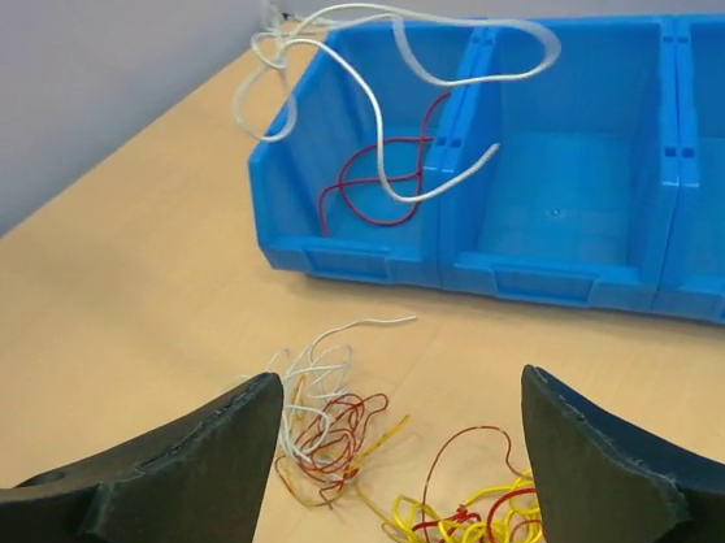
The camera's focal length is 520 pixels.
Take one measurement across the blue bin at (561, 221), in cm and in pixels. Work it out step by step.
True size ≈ 15.1 cm
Edge pixels: (445, 156), (677, 165)
Apparent size = sqrt((677 - 445)^2 + (165 - 156)^2) = 232 px
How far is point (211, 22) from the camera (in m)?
0.728
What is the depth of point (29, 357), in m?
0.466
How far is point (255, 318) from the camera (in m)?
0.449
